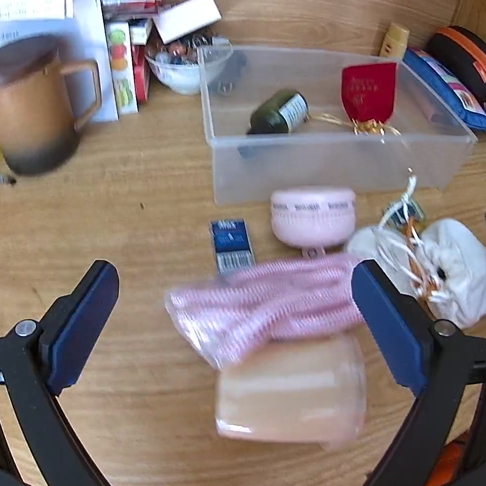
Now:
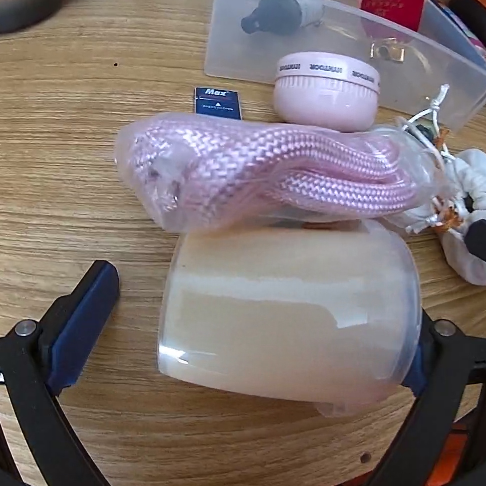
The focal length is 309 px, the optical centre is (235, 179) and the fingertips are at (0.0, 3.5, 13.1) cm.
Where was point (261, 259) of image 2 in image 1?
[271, 370]
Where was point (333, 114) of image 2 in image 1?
[319, 238]
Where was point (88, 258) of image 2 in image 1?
[157, 367]
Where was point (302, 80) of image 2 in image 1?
[290, 218]
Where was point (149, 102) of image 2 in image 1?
[177, 241]
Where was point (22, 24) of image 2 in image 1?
[50, 165]
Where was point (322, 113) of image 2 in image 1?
[309, 238]
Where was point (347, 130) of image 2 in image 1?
[331, 247]
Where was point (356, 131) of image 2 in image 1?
[338, 247]
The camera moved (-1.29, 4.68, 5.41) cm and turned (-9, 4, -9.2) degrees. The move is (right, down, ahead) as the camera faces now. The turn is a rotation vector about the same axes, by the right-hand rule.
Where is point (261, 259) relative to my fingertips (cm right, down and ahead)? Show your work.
In image 1: (271, 370)
Lens distortion: too large to triangulate
Depth ≈ 7.9 cm
Right of the camera = (x - centre x) · depth / focal length = (261 - 235) · 7.9 / 309 = 0.7 cm
Down from the camera = (y - centre y) · depth / focal length = (259 - 179) · 7.9 / 309 = 2.0 cm
Offset = (right, down, depth) - fingertips = (0.7, 2.0, 7.9) - (0.0, 3.5, 13.1) = (0.7, -1.5, -5.2) cm
Would the fingertips close on that exact spot? no
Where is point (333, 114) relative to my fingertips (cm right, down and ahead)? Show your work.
In image 1: (319, 238)
Lens distortion: too large to triangulate
Depth ≈ 14.2 cm
Right of the camera ≈ 4.8 cm
Down from the camera ≈ -3.1 cm
Offset = (right, down, depth) - fingertips = (4.8, -3.1, 14.2) - (0.0, 3.5, 13.1) = (4.8, -6.6, 1.1) cm
Would the fingertips close on that exact spot? no
